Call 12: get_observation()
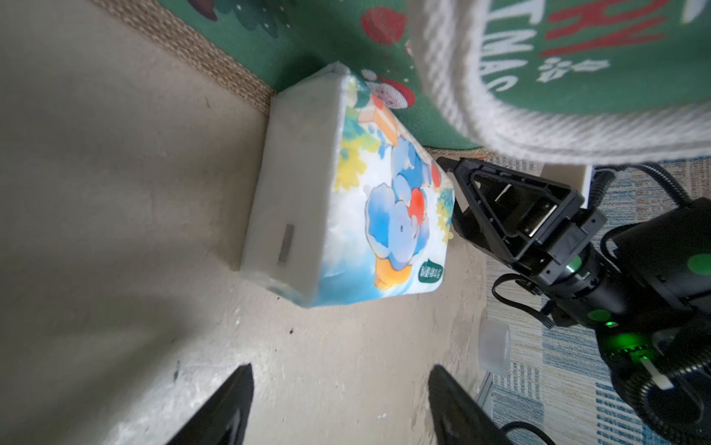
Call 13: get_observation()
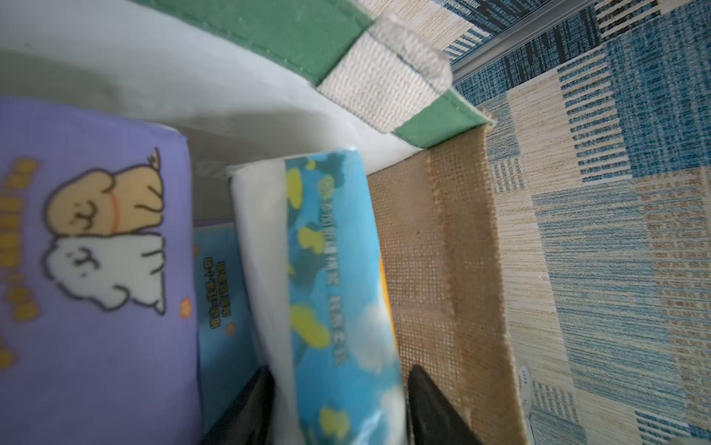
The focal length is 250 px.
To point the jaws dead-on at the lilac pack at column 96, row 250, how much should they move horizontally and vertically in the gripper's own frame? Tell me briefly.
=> 2.3 inches left and 2.1 inches up, roughly.
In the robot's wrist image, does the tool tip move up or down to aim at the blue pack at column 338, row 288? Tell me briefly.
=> Looks like up.
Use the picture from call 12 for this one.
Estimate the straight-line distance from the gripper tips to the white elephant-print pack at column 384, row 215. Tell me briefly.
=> About 2.3 inches straight-line.
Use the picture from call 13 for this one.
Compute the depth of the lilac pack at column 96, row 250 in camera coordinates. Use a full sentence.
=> The lilac pack at column 96, row 250 sits about 2.3 inches away.
